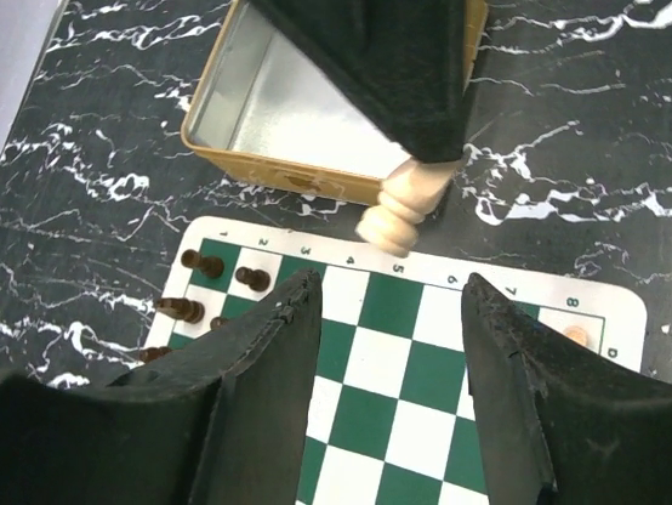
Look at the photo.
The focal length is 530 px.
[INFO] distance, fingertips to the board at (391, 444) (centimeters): 20
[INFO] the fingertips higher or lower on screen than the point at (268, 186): lower
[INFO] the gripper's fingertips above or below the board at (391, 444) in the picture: above
